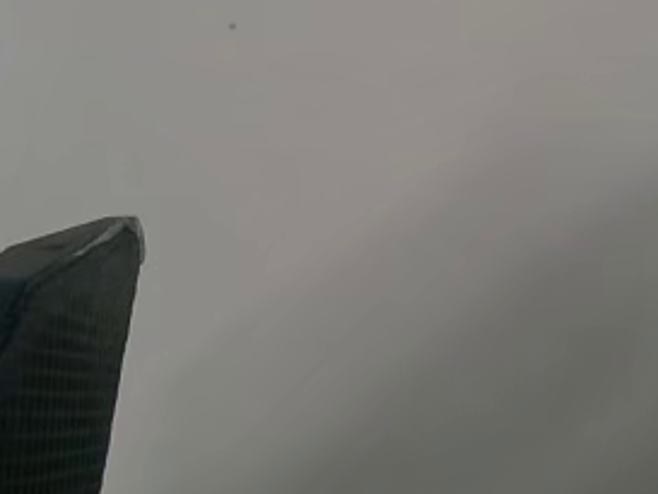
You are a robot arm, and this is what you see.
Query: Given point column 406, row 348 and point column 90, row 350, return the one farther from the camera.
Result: Point column 406, row 348.
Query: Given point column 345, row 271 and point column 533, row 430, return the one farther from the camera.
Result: Point column 345, row 271.
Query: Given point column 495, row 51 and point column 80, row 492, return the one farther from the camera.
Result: Point column 495, row 51.
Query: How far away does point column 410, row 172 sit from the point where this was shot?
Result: 15.5 centimeters.
